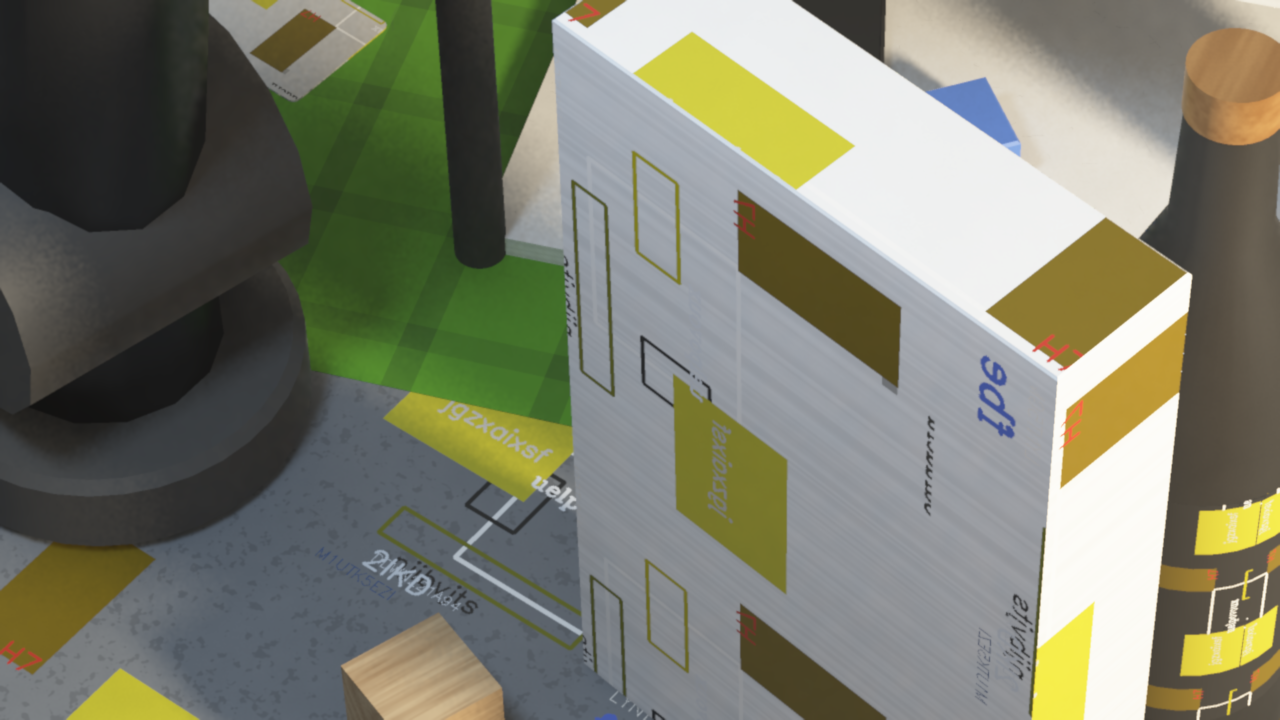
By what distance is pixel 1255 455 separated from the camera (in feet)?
4.378

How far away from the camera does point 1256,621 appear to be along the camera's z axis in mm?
1401

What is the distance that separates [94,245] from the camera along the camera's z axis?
1.451 m

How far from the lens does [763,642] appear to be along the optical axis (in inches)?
54.86

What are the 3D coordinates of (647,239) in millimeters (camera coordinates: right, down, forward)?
(2, -35, 1304)

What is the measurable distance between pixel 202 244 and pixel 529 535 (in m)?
0.159

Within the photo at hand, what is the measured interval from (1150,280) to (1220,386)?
0.123 metres

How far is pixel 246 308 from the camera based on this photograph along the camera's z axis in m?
1.564

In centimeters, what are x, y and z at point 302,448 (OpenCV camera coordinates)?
(-11.9, 3.1, 156.8)

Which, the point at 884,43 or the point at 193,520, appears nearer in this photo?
the point at 193,520

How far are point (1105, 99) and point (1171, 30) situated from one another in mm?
45

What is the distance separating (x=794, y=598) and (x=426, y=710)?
14.8 cm

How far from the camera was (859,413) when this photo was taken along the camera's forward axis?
126.8 centimetres

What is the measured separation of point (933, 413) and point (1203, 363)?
0.376 feet

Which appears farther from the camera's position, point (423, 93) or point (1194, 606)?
point (423, 93)

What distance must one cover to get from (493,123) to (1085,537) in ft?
1.283

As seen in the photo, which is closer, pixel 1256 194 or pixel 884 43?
pixel 1256 194

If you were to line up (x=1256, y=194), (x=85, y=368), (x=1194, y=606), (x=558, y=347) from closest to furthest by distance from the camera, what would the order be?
(x=1256, y=194) < (x=1194, y=606) < (x=85, y=368) < (x=558, y=347)

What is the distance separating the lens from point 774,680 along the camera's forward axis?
140.3 cm

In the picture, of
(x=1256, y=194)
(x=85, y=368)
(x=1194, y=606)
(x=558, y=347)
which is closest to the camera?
(x=1256, y=194)

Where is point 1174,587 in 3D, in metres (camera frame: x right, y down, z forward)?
(0.166, 0.071, 1.380)

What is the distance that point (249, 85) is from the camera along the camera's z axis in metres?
1.476

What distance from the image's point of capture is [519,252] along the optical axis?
1.624 metres
